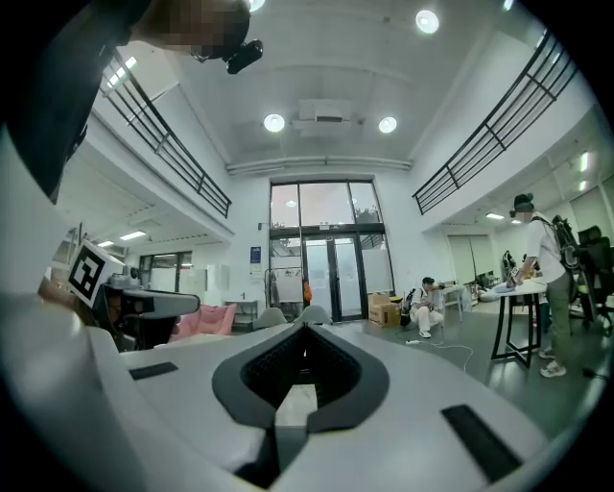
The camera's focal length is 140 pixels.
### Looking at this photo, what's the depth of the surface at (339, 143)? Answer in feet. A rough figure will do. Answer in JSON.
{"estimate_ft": 14}

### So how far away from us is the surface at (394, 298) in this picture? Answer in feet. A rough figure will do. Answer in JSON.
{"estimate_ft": 11}

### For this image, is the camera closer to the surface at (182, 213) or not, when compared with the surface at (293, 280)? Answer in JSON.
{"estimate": true}

